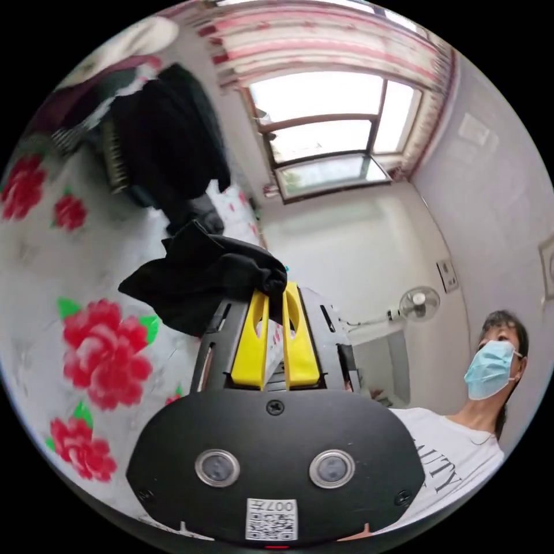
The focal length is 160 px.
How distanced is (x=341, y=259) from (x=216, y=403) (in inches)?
65.47

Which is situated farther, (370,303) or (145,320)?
(370,303)

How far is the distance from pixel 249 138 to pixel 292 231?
39.80 inches

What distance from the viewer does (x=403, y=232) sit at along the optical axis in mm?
1461

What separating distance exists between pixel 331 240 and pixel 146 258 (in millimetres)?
1600

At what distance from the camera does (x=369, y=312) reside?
1.426m

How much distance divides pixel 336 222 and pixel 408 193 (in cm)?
118.1

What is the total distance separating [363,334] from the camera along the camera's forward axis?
1.399m

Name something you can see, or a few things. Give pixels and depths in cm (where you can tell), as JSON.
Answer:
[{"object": "curtained window", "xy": [322, 127]}, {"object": "flowered bed", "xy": [35, 270]}, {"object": "wall fan", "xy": [420, 303], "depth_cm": 101.2}]

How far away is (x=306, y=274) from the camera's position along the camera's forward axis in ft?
5.244

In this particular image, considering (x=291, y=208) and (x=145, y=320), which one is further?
(x=291, y=208)

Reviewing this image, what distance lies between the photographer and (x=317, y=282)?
61.76 inches

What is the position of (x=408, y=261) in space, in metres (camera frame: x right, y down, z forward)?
(1.408, -0.230, 1.412)

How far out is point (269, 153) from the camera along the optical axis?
130.4 centimetres

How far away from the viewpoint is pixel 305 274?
1599 millimetres

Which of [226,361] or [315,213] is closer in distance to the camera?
[226,361]

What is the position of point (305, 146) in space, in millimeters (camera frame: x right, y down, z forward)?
(279, -1442, 1341)

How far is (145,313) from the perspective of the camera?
0.235 meters
